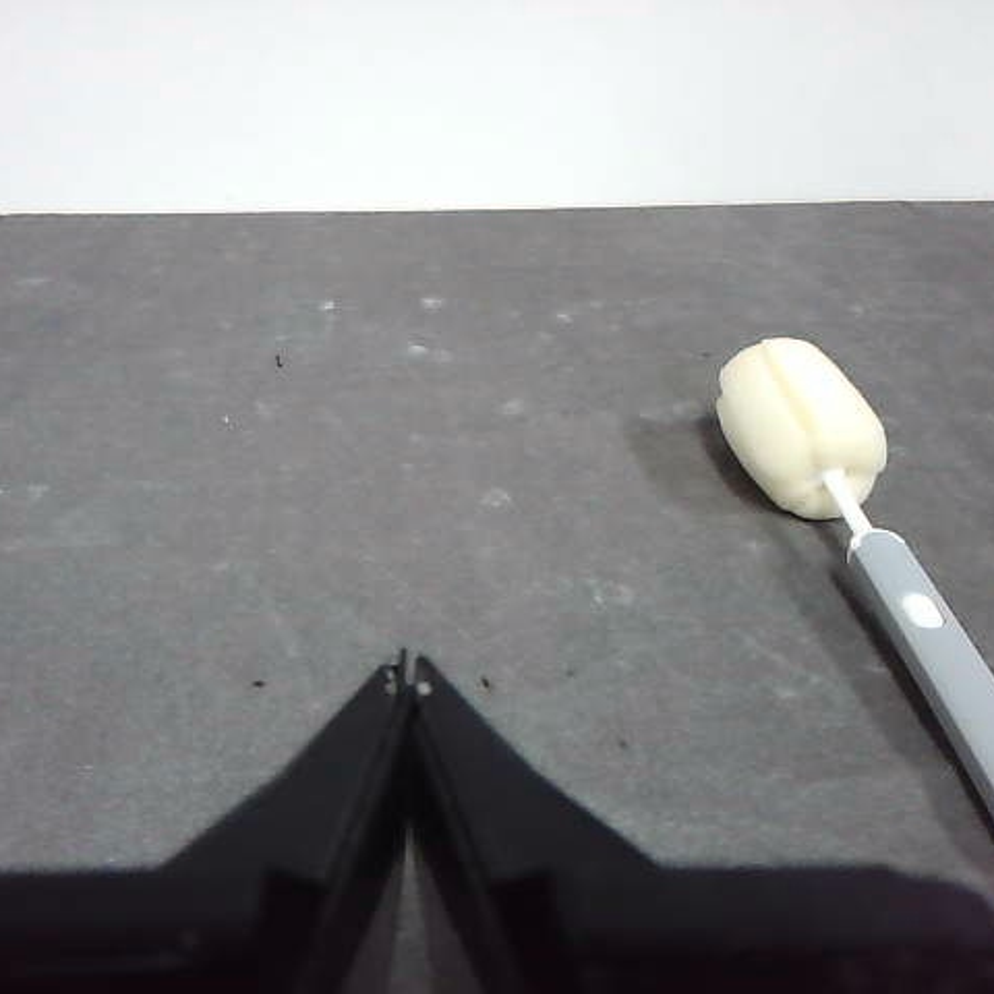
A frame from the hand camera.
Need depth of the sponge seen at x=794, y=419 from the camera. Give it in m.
about 0.364 m
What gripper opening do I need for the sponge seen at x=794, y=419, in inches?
about 2.0 in
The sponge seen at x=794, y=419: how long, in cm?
about 8.1 cm
